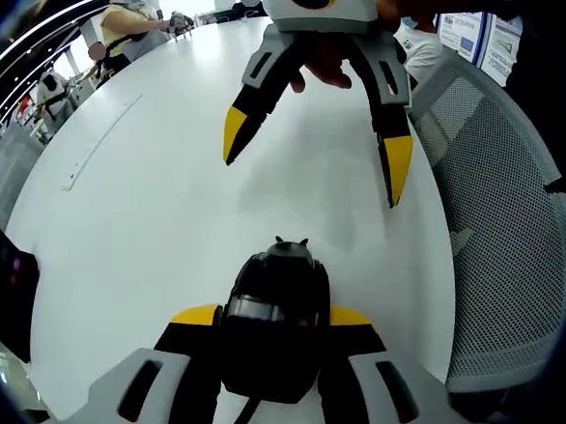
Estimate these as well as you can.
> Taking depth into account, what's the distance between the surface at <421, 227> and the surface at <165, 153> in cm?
32.8 centimeters or so.
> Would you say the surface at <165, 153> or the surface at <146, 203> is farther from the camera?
The more distant is the surface at <165, 153>.
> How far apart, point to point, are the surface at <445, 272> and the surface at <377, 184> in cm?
The distance is about 12.3 centimeters.
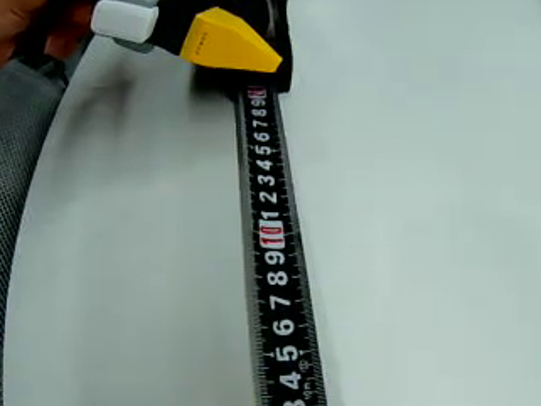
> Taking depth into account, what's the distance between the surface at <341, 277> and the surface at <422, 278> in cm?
3.5 centimeters or so.
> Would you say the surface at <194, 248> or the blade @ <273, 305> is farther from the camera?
The more distant is the surface at <194, 248>.
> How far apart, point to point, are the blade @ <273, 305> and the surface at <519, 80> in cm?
The distance is about 23.3 centimeters.
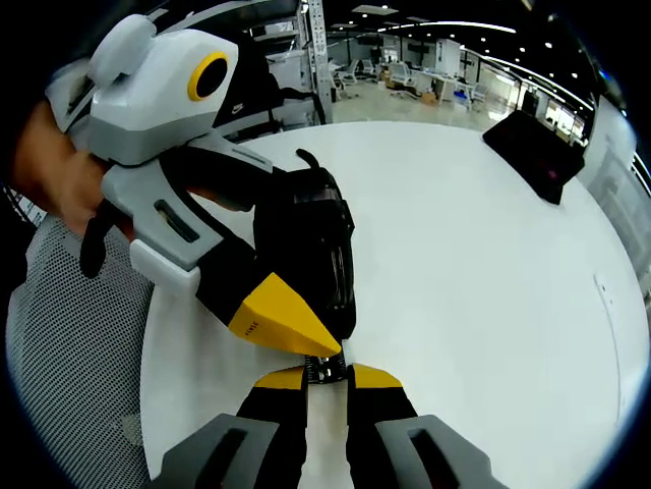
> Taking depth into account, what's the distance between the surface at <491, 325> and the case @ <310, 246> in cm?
14.9 centimeters or so.
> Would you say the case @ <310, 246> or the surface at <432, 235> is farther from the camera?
The more distant is the surface at <432, 235>.
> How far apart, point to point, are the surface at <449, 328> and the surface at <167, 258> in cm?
The distance is about 16.6 centimeters.
